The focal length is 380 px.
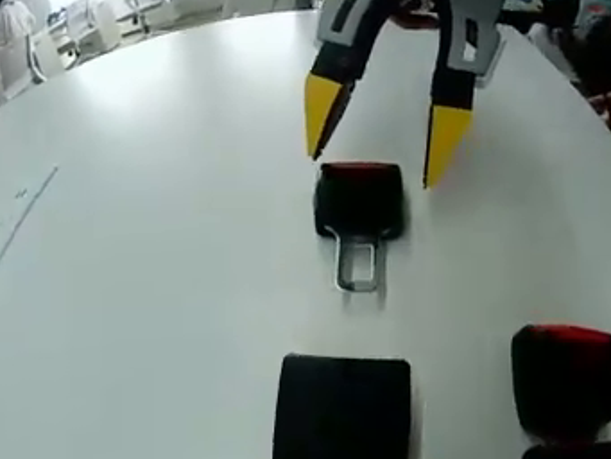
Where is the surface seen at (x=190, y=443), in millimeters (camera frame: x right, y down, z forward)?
(-52, 91, 142)

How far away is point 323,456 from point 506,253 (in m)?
0.153

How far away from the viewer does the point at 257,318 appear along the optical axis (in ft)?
0.600

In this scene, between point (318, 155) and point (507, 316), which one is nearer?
point (507, 316)

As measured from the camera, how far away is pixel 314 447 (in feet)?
0.367

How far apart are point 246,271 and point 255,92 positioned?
22.1 centimetres

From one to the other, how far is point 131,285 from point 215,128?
162 millimetres

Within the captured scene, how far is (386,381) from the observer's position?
12.5cm

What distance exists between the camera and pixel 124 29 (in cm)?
300.2

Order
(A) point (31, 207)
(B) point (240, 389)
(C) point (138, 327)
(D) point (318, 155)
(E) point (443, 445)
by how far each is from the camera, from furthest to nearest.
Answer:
(A) point (31, 207)
(D) point (318, 155)
(C) point (138, 327)
(B) point (240, 389)
(E) point (443, 445)

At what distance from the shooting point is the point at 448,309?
0.175m

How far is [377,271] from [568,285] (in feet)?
0.371

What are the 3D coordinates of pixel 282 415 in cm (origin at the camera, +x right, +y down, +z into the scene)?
(-0.9, 6.4, 12.1)

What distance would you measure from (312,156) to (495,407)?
16.7cm

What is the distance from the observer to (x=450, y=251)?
0.655 feet

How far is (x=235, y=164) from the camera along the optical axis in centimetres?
27.3

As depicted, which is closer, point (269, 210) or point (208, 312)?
point (208, 312)

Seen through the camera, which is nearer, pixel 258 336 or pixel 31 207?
pixel 258 336

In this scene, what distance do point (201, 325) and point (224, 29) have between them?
54.7 centimetres

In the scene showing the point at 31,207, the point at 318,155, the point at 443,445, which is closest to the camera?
the point at 443,445

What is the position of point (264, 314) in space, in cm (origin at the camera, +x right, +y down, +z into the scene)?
(-2.1, 4.2, 18.4)

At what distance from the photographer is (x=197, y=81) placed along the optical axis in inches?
15.82

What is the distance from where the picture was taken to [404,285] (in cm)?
18.7
